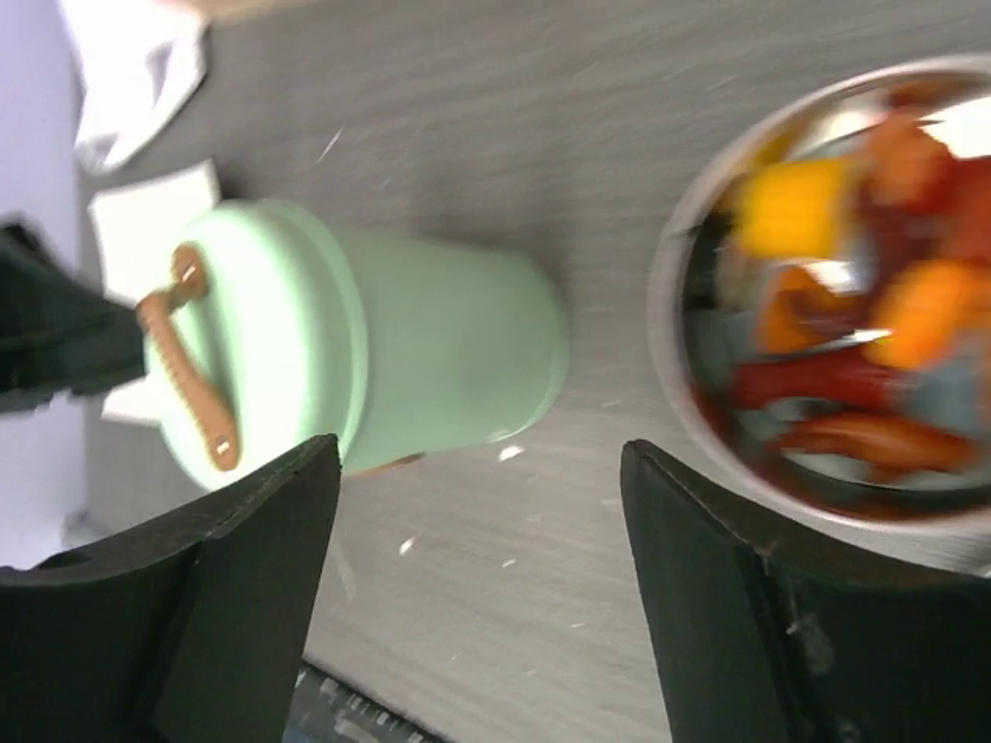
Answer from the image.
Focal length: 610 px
Which half of the photo should I crop off to remove the food @ (900, 448), left or right?
=> right
Would pushing the food @ (900, 448) to the left, as seen from the camera, move it toward the round pale green lid @ (273, 333)?
=> yes
Reading the image from its top edge downward, does the food @ (900, 448) come after the round pale green lid @ (273, 333)?
=> yes
